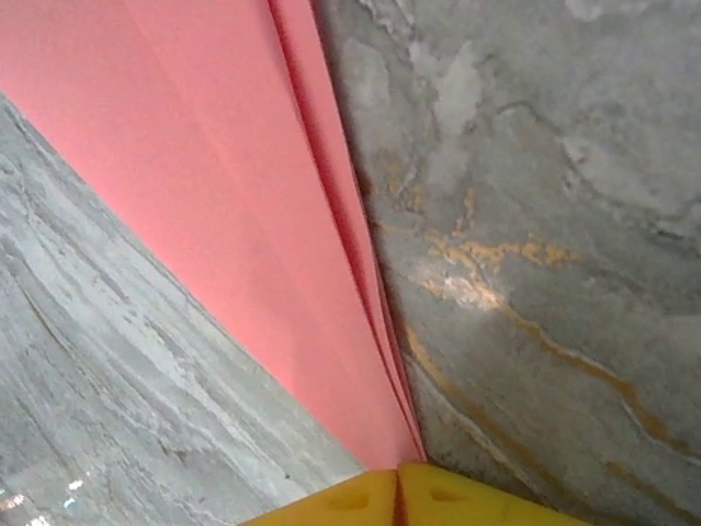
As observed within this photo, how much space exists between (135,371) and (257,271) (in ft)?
0.21

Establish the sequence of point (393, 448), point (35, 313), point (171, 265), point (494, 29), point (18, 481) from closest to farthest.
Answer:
point (494, 29)
point (393, 448)
point (171, 265)
point (35, 313)
point (18, 481)

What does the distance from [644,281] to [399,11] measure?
1.60 inches

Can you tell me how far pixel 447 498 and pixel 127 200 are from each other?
8.4cm

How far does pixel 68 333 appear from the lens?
6.49 inches

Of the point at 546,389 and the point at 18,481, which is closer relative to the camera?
the point at 546,389

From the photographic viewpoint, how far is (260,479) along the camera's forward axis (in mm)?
122

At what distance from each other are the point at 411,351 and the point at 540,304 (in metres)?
0.02

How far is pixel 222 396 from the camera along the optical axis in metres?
0.12

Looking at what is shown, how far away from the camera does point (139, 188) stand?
0.381ft

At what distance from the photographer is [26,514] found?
263mm

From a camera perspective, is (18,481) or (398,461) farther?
(18,481)

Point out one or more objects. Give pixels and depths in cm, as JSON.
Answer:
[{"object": "paper plane", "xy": [201, 106], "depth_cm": 9.6}]

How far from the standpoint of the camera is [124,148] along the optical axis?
0.378 ft

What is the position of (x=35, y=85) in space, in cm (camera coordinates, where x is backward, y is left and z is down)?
(-13.1, 6.6, -3.8)

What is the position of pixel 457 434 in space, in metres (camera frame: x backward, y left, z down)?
(-0.083, -0.015, 0.024)

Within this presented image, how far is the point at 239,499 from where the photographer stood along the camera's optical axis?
0.13 m

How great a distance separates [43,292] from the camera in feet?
0.55
